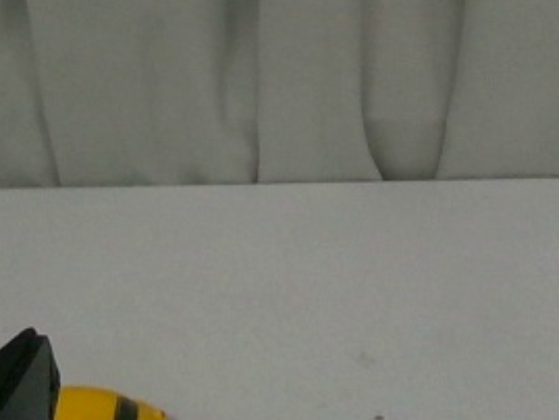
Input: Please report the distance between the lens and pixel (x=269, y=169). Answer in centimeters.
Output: 58.7 cm.
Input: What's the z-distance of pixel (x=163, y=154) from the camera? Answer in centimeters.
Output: 57.8 cm.
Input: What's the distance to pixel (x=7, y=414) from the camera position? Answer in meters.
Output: 0.087 m.
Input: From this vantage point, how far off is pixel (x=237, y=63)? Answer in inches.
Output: 21.1 in.
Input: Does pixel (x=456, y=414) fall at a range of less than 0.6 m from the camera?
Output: Yes.
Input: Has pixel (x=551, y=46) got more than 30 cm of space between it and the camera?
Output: Yes.
